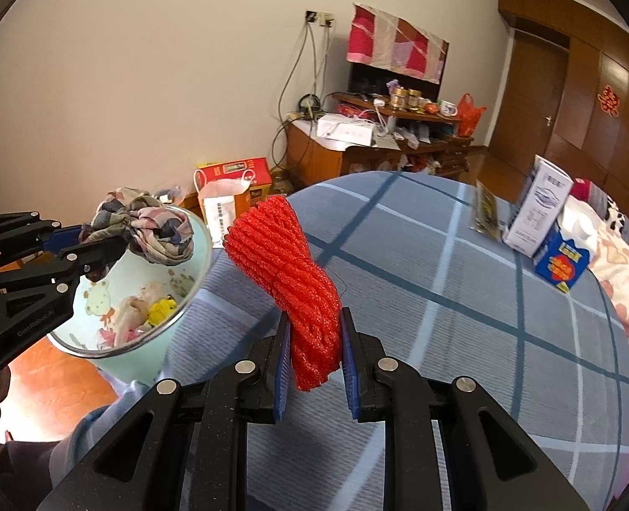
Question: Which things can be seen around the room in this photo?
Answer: In view are a bed with a plaid cover, a bin, a wooden desk, a screen draped with cloth, several boxes, a red mesh item, some cloth and a door.

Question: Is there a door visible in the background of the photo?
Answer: Yes, there is a brown door in the background.

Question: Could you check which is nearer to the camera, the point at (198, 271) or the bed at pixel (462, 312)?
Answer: Going with the bed at pixel (462, 312).

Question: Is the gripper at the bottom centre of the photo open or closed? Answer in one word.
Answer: Closed

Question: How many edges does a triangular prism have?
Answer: Nine edges

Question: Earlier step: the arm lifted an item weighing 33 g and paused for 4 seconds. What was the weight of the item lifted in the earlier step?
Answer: 33 g

